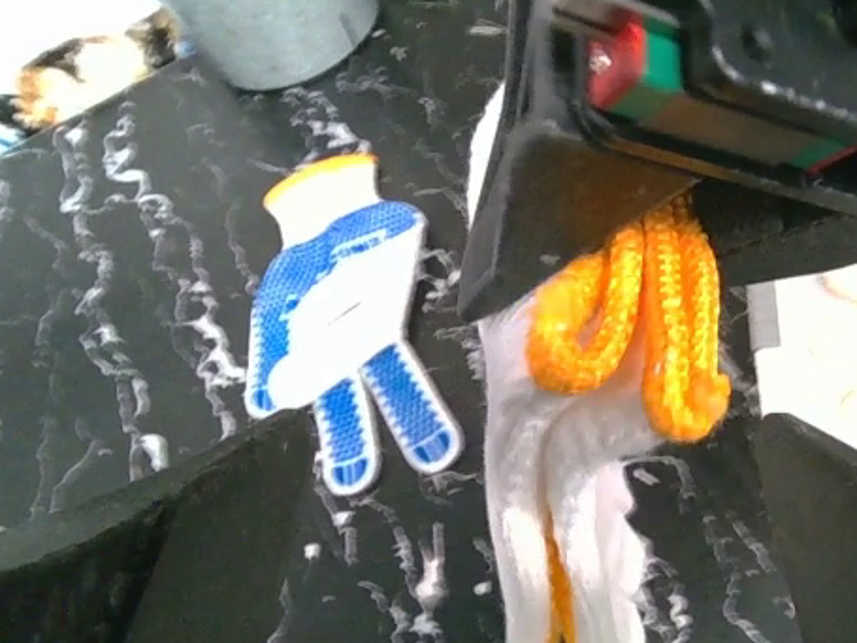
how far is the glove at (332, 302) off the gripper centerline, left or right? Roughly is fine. 12 centimetres left.
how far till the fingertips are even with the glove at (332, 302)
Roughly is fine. 20 centimetres.
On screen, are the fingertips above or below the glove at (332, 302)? Below.
